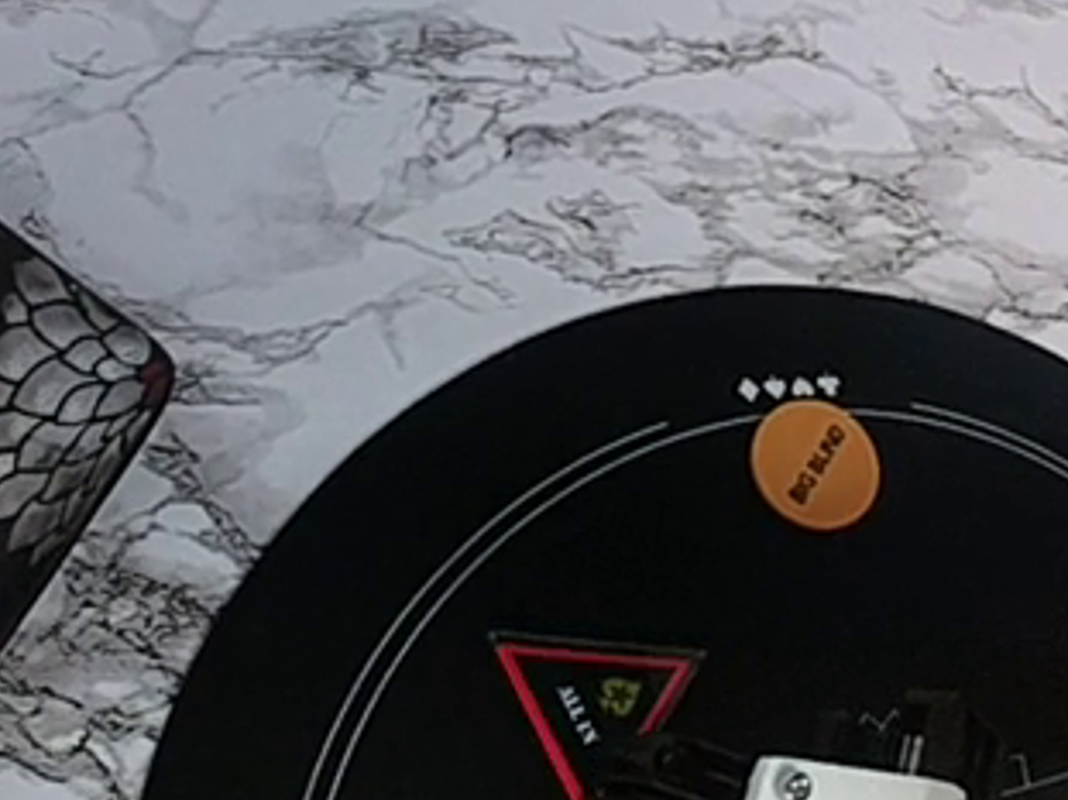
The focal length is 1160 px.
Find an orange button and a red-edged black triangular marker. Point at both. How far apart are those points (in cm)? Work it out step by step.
Orange button: at (815, 468), depth ≈ 40.1 cm
Red-edged black triangular marker: at (592, 695), depth ≈ 34.3 cm
Difference in the image plane ≈ 9.9 cm
Depth difference = 40.1 − 34.3 = 5.8 cm
Distance = √(difference in the image plane² + depth difference²) = √(9.9² + 5.8²) = 11.5 cm
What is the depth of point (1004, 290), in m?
0.475
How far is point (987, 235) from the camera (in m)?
0.487
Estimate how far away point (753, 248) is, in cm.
44.7
